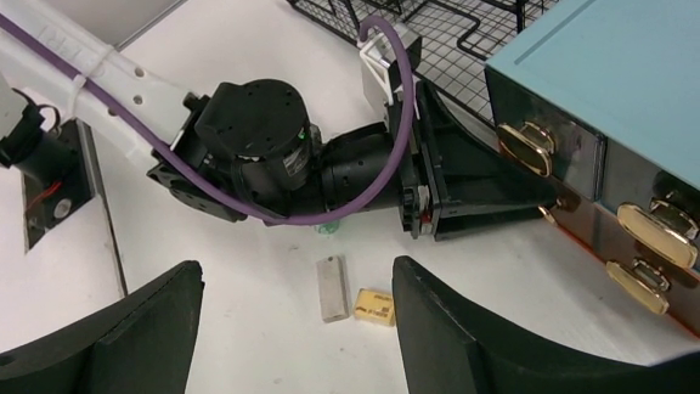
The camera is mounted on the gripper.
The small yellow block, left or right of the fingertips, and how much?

From here, 0.05 metres to the right.

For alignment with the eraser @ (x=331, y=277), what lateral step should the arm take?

Approximately 0.02 metres to the right.

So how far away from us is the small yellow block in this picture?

Approximately 0.37 metres.

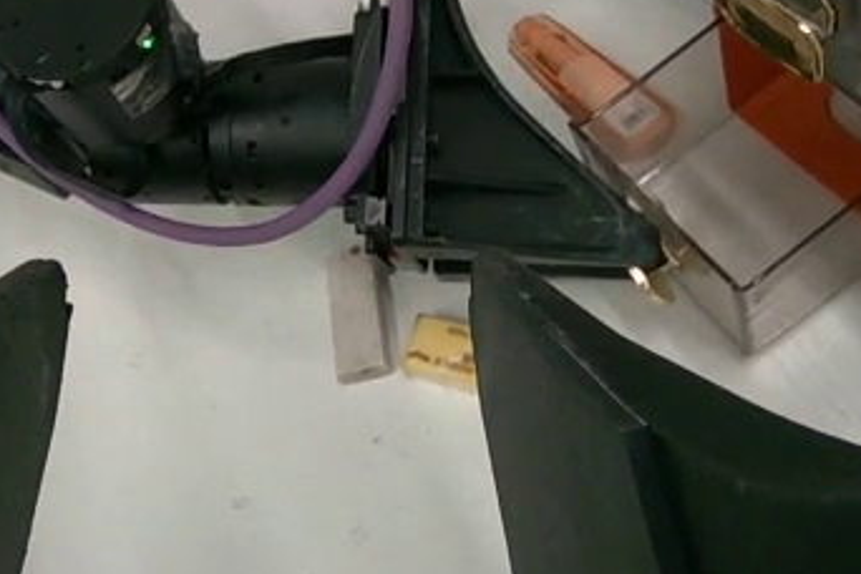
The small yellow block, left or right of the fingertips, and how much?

From here, 0.06 metres to the right.

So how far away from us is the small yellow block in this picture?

Approximately 0.37 metres.

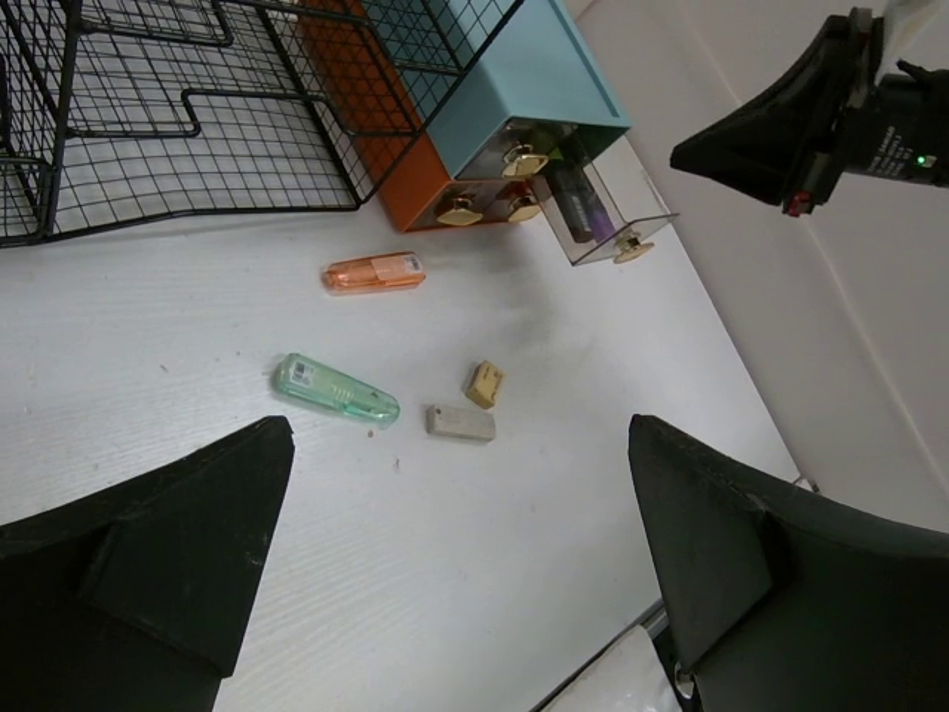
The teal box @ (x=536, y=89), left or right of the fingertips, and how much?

From here, 0.05 metres to the right.

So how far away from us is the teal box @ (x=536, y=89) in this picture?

Approximately 0.42 metres.

